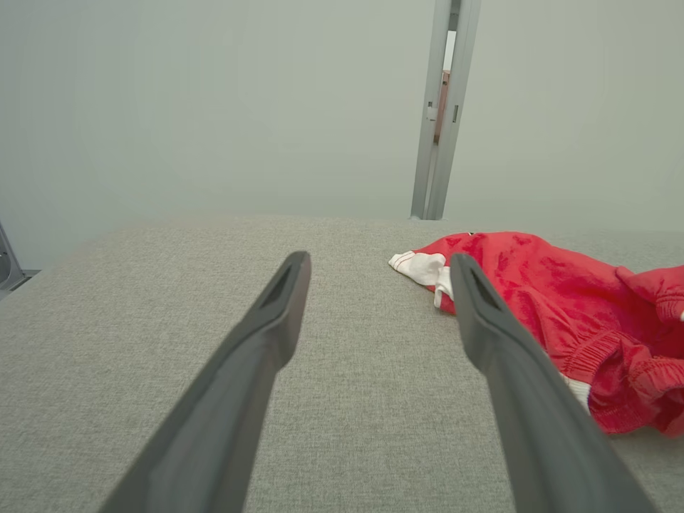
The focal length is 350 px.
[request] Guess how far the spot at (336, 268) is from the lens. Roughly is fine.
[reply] 37 cm
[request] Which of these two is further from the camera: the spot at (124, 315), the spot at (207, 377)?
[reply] the spot at (124, 315)
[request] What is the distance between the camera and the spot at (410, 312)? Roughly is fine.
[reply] 31 cm
